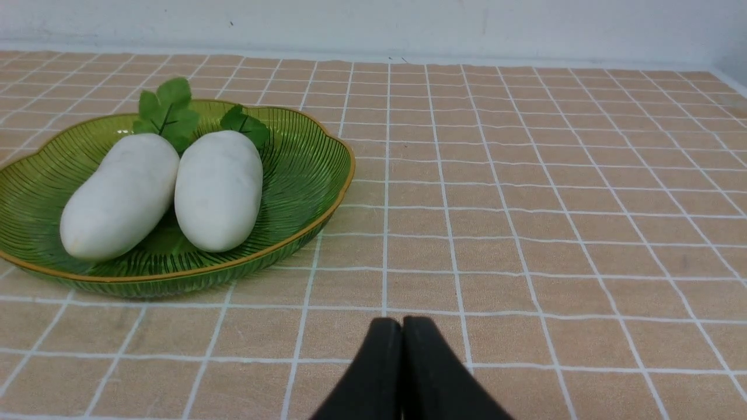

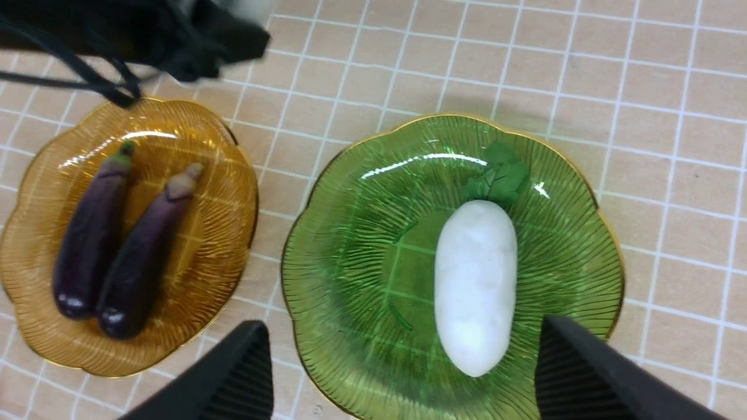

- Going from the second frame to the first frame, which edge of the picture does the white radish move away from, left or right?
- right
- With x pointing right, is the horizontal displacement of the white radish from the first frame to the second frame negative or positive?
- positive
